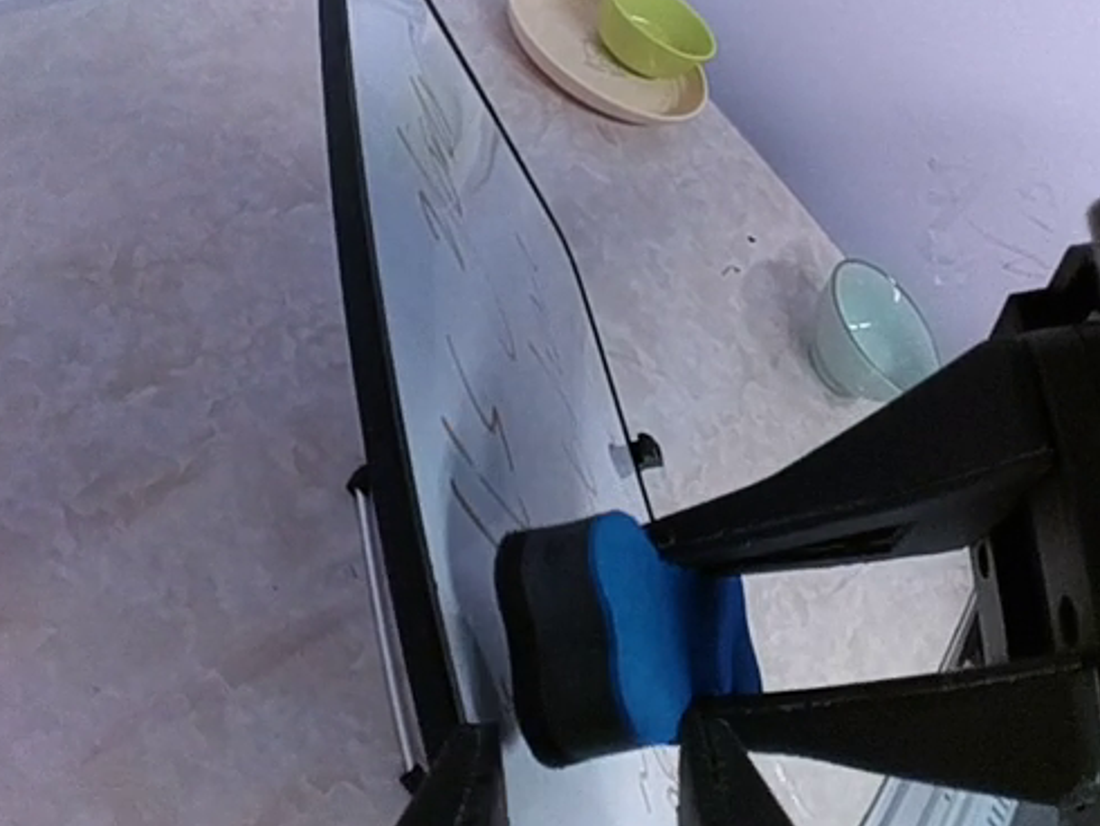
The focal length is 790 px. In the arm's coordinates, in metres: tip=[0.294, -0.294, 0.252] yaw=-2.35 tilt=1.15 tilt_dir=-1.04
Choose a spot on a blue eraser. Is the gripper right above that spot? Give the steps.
Blue eraser: at (591, 640)
Spot straight below the gripper: (547, 762)
Offset right in the image ≈ 0.002 m
Offset up in the image ≈ 0.016 m
Image right, in the arm's axes = (cos(yaw), sin(yaw)) = (cos(-2.35), sin(-2.35)) = (-0.703, -0.711)
Image up, in the arm's axes = (-sin(yaw), cos(yaw)) = (0.711, -0.703)
Move = offset right × image right + offset up × image up = 0.002 × (-0.703, -0.711) + 0.016 × (0.711, -0.703) = (0.010, -0.013) m
Target = tip + move = (0.294, -0.294) + (0.010, -0.013) = (0.304, -0.307) m
Length of the move = √(0.010² + (-0.013)²) = 0.016 m
Lined up (within 0.02 m)? 0.016 < 0.02, so yes
